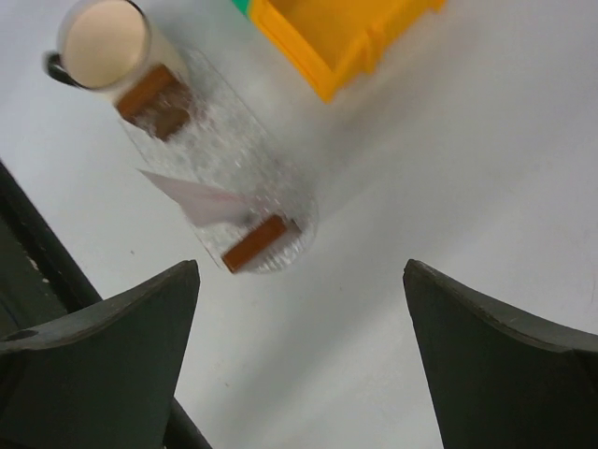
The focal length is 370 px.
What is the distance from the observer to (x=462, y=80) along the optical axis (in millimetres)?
352

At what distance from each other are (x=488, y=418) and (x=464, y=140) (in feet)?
1.033

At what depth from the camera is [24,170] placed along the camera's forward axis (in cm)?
43.5

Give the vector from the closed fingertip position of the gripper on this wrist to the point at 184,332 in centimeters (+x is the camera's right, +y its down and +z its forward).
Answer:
(-4.2, 2.2, -1.7)

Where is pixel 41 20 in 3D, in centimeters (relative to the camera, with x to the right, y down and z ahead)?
(-32.0, -25.3, 44.3)

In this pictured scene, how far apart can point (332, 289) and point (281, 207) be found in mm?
97

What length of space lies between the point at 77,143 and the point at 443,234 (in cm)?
41.9

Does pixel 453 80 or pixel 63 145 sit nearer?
pixel 453 80

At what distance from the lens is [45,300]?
0.417 meters

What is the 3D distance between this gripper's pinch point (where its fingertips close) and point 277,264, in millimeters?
225

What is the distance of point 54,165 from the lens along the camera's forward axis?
42.8cm

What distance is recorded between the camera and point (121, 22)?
1.098 ft

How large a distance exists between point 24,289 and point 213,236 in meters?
0.241

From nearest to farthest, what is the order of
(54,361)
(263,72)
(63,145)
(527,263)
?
1. (54,361)
2. (527,263)
3. (263,72)
4. (63,145)

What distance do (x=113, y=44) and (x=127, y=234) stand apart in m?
0.193

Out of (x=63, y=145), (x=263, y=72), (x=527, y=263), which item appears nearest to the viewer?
(x=527, y=263)

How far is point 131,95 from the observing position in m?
0.322

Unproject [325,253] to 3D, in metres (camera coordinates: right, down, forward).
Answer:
(0.022, 0.026, 0.366)

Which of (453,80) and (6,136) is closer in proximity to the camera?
(453,80)

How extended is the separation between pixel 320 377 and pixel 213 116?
0.960 ft

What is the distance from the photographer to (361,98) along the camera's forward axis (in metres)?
0.369

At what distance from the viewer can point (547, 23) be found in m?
0.341

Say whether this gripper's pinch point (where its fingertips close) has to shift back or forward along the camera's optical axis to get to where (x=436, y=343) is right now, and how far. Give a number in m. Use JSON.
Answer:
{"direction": "back", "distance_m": 0.034}

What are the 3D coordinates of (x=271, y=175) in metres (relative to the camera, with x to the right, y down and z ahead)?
(-0.033, -0.053, 0.379)

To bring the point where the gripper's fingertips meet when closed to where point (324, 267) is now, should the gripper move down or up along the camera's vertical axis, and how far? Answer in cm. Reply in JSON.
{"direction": "down", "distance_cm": 2.3}

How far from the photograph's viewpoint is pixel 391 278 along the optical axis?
0.354 metres
